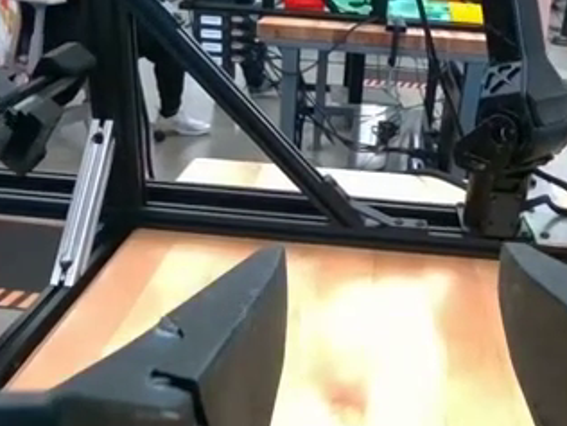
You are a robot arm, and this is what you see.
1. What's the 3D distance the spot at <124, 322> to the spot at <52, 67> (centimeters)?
19.2 cm
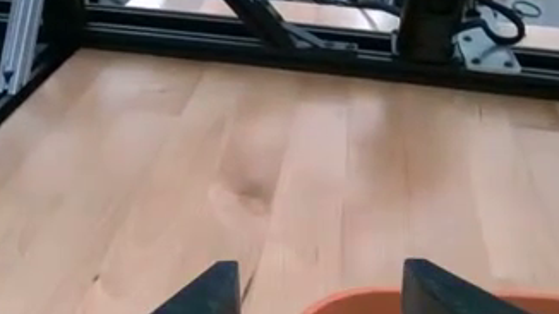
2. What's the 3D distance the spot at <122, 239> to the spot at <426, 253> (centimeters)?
19.0 cm
